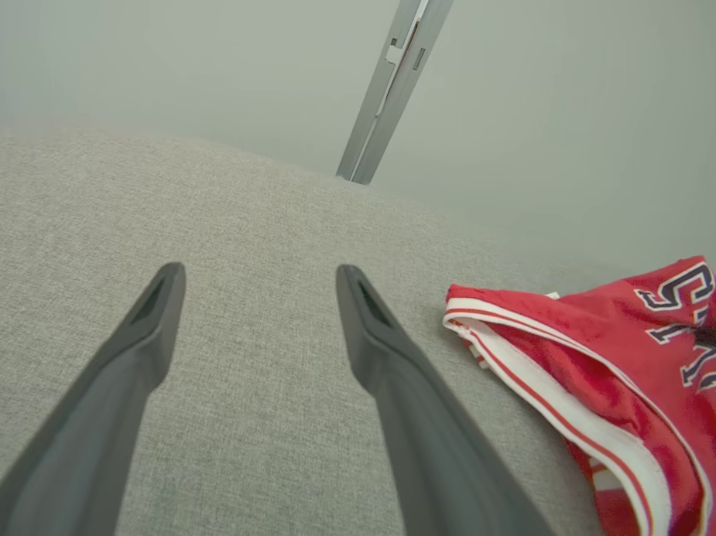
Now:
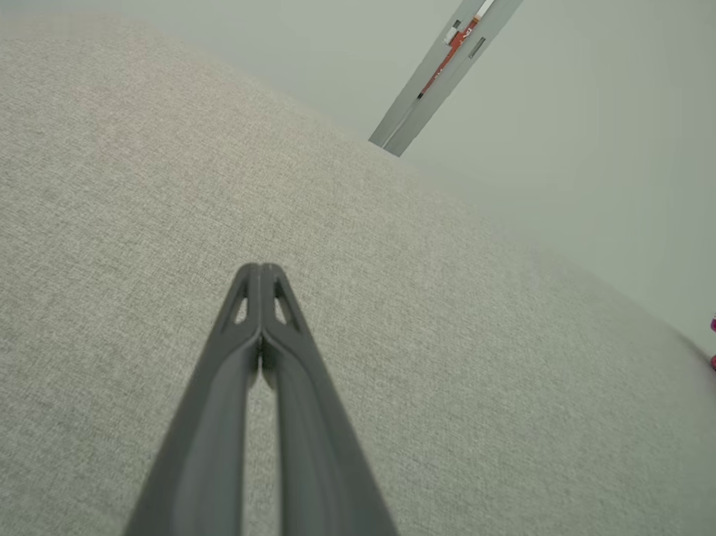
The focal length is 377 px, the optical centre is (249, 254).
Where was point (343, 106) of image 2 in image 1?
[306, 141]
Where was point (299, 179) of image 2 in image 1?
[251, 240]
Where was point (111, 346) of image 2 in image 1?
hidden
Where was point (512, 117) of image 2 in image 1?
[473, 114]
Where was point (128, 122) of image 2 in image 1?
[68, 225]
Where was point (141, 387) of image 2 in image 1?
hidden
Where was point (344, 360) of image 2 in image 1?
[314, 437]
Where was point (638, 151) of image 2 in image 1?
[610, 117]
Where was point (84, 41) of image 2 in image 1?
[25, 151]
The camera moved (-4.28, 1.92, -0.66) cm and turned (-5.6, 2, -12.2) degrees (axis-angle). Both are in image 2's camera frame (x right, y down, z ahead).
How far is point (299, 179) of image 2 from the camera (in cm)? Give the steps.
Same point in image 1: (251, 240)
Lens distortion: small
With the camera's turn undone = (251, 240) rotated by (5.6, -2, 12.2) degrees = (245, 202)
Parallax in x = 245 − 299 = -54 px
Pixels from centre = 245 − 249 = -4 px
Depth = (focal length × move right − pixels from centre × move ahead) / parallax = (377 × (-4.28) − (-4) × (-0.66)) / (-54) = (-1613.56 − 2.64) / (-54) = -1616.2 / (-54) = 29.9 cm
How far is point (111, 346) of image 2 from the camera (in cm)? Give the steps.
Same point in image 1: hidden, so can't triangulate
Depth by eye ≈ 16.3 cm
